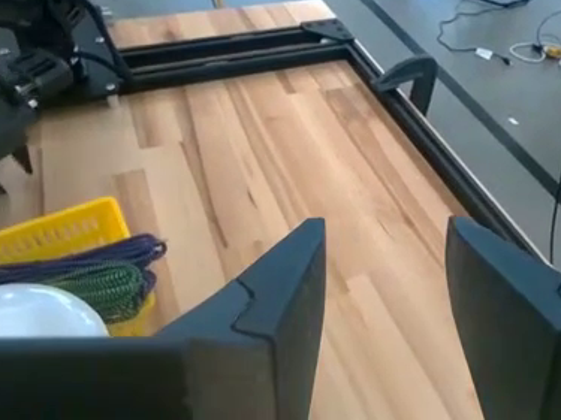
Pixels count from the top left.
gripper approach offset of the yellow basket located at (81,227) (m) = 0.247
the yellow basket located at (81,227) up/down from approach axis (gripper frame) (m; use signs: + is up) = -0.138
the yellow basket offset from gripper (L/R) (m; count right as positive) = -0.224
